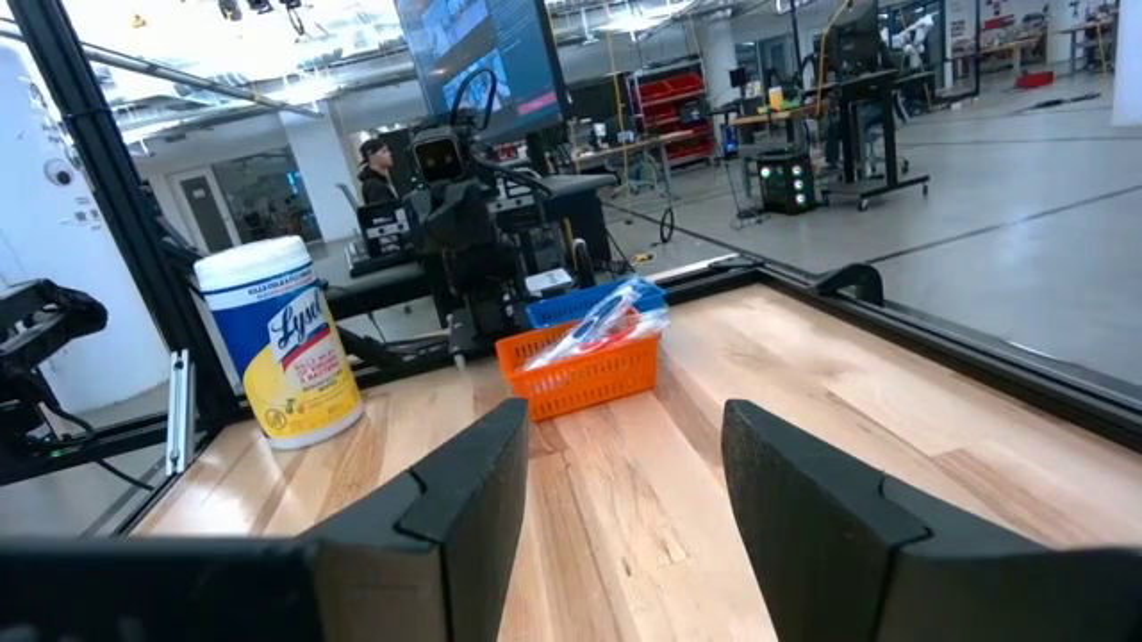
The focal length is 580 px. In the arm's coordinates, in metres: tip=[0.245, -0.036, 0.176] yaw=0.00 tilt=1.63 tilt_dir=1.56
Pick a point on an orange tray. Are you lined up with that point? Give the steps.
Orange tray: at (612, 373)
Going straight down, the gripper lands: below the image
Error right in the image ~ -0.007 m
Error up in the image ~ 0.393 m
Image right, in the arm's axes = (cos(yaw), sin(yaw)) = (cos(0.00), sin(0.00)) = (1.000, 0.000)
Image up, in the arm's axes = (-sin(yaw), cos(yaw)) = (0.000, 1.000)
Move = error right * image right + error up * image up = -0.007 * (1.000, 0.000) + 0.393 * (0.000, 1.000) = (-0.007, 0.393) m
Target = tip + move = (0.245, -0.036) + (-0.007, 0.393) = (0.238, 0.357) m
Length of the move = sqrt((-0.007)**2 + 0.393**2) = 0.393 m
Lined up (within 0.02 m)? 0.393 >= 0.02, so no
